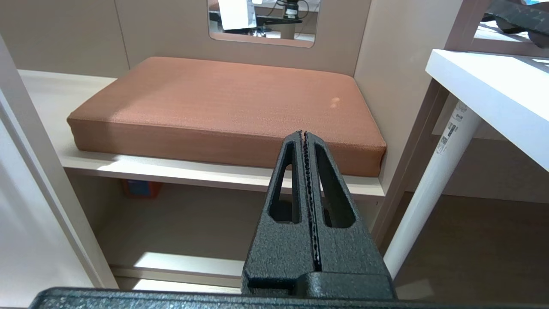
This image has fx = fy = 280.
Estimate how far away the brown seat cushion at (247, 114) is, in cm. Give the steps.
Actual size: about 67.1 cm
Edges: (88, 100), (376, 127)
Size in pixels = sqrt((376 - 88)^2 + (127 - 100)^2) = 289 px
Distance from the camera = focal length * actual size / size in pixels = 280 * 67.1 / 289 = 65.0 cm
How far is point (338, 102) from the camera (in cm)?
72.3
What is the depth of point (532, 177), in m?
1.155
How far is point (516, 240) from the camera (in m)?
1.047
